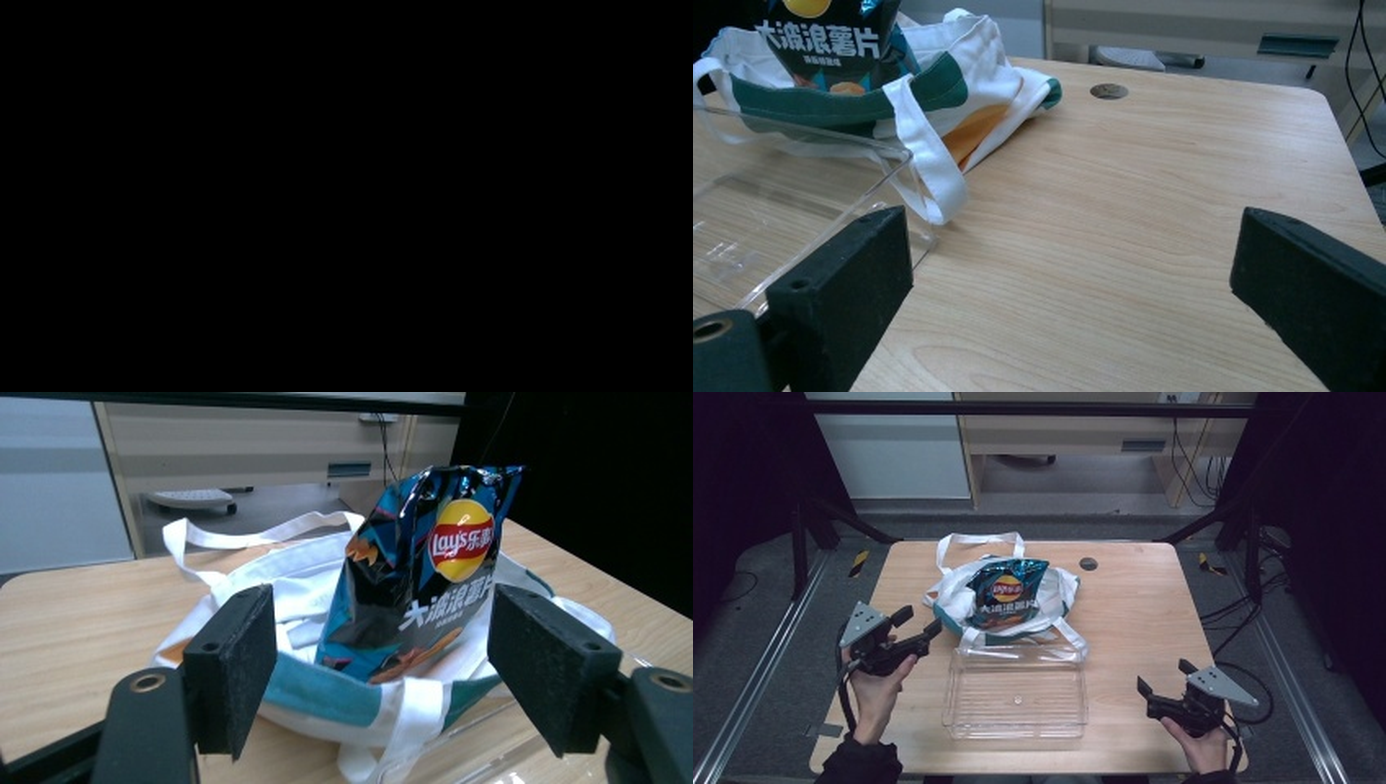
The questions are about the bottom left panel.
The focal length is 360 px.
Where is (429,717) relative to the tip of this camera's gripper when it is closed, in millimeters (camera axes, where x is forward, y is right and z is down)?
(82, 36, 64)

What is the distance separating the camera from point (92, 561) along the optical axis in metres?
1.292

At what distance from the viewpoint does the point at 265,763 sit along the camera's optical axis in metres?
0.262

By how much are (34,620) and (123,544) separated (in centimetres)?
109.5

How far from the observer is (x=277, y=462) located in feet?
4.620

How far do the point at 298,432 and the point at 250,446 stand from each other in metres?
0.191

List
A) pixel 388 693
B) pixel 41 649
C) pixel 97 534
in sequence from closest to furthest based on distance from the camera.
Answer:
pixel 388 693, pixel 41 649, pixel 97 534

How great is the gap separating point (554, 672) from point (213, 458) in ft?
4.684

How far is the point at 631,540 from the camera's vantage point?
3.757 feet

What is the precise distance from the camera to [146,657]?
32.9cm

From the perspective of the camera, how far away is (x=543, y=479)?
1399mm

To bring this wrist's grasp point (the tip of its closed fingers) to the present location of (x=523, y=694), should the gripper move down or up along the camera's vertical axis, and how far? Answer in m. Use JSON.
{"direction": "down", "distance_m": 0.019}

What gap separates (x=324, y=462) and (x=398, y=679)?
135.5 centimetres

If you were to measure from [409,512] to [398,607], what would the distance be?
0.199 feet

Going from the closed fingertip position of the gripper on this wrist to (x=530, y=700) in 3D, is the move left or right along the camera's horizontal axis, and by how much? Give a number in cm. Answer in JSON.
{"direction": "right", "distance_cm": 3.4}

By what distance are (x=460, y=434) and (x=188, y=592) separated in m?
1.407

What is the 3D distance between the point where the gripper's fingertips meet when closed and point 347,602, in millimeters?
148

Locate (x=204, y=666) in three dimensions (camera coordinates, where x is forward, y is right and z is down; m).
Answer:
(0.067, -0.027, 0.015)

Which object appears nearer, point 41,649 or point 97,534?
point 41,649

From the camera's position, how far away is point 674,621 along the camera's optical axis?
19.01 inches

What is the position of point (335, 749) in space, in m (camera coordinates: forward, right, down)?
(0.277, -0.009, 0.126)

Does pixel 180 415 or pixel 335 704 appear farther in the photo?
pixel 180 415

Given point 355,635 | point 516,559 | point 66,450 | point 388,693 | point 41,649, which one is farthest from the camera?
point 66,450

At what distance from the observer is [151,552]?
1493 millimetres

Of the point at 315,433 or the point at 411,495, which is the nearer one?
the point at 411,495

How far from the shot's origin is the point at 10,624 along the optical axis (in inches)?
13.48

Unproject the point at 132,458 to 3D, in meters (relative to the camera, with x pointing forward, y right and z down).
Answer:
(1.190, -0.723, -0.440)
